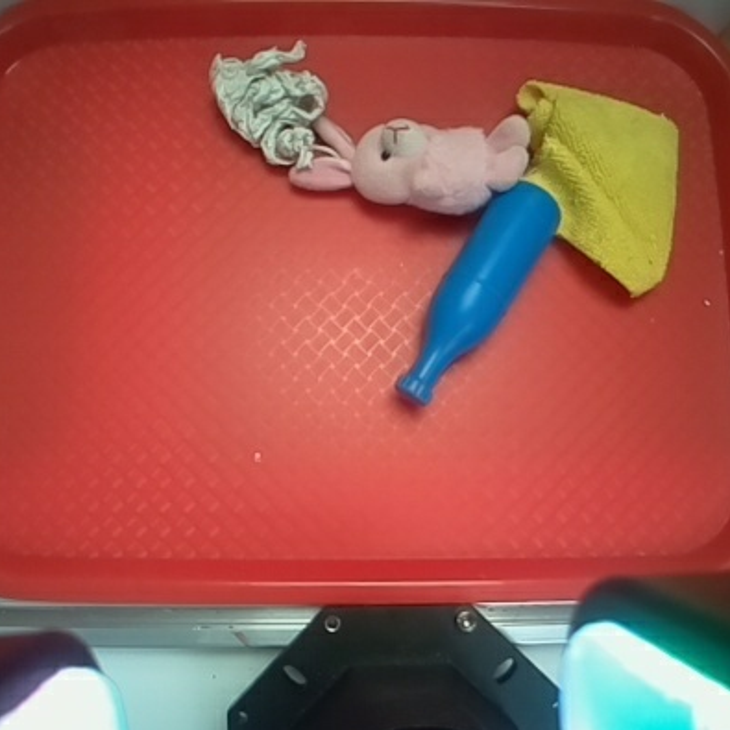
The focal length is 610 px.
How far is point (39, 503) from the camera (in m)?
0.272
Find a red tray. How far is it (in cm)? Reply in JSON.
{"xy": [156, 483], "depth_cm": 27.5}
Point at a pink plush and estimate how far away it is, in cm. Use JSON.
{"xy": [424, 163], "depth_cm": 25.7}
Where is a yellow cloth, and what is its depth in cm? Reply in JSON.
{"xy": [608, 174], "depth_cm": 26.8}
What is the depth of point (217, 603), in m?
0.265
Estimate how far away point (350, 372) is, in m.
0.281
